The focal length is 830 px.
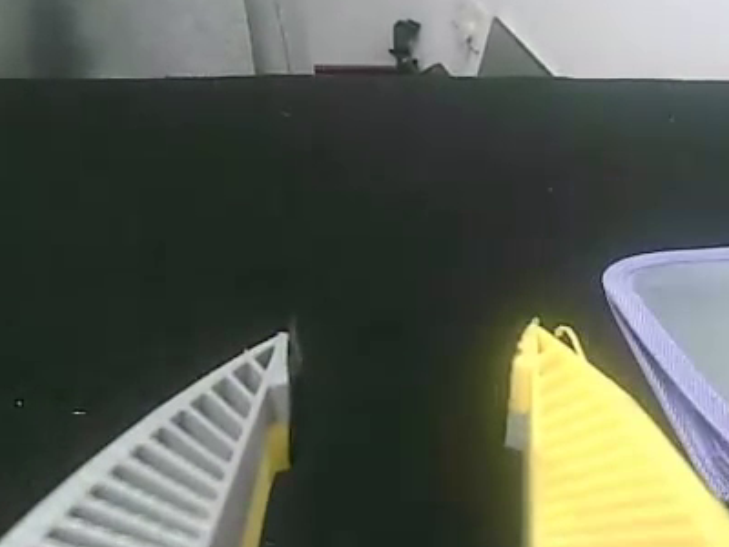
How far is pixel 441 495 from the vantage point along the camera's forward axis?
28.3cm

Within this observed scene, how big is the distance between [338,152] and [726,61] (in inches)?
27.73

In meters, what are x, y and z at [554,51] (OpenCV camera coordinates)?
(0.299, -0.346, 1.270)

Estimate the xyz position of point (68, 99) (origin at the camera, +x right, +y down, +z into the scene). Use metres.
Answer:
(-0.154, -0.090, 0.428)

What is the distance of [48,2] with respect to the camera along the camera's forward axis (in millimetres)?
618

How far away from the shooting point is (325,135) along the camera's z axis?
437mm

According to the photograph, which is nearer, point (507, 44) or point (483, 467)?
point (483, 467)

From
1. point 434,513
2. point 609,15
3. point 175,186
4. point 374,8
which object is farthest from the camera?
point 374,8

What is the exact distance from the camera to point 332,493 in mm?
278

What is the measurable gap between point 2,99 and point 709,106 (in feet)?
1.38

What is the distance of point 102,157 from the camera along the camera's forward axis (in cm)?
39.6

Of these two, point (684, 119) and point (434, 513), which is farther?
point (684, 119)

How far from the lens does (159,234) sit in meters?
0.36

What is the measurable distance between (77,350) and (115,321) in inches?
0.73

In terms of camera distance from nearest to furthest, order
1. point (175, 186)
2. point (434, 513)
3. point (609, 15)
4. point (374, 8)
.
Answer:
point (434, 513) < point (175, 186) < point (609, 15) < point (374, 8)

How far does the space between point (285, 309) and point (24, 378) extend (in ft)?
0.32

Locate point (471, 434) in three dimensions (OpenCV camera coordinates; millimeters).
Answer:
(38, 58, 304)

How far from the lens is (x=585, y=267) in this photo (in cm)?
38.5

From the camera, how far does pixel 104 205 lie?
36.9cm

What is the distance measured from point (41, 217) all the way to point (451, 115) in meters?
0.23

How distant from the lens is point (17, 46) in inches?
24.50

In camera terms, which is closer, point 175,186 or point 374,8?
point 175,186

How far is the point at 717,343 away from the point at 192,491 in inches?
11.96
